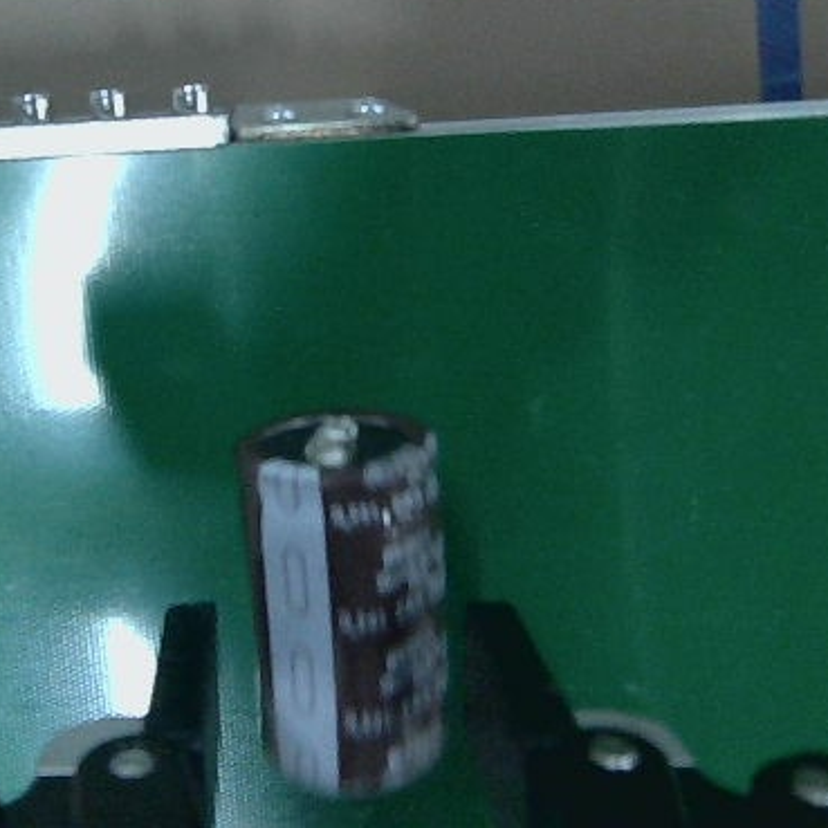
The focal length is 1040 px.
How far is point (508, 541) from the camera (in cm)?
19.9
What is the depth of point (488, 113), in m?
0.253
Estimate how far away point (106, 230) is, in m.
0.187
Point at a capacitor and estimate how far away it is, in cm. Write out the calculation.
Location: (337, 485)
Edge pixels: (257, 611), (442, 597)
Size in the image = √((442 − 257)² + (611 − 597)²) = 186 px
Real size ≈ 3.0 cm
Distance = focal length × real size ÷ size in the image = 1040 × 3.0 ÷ 186 = 16.8 cm
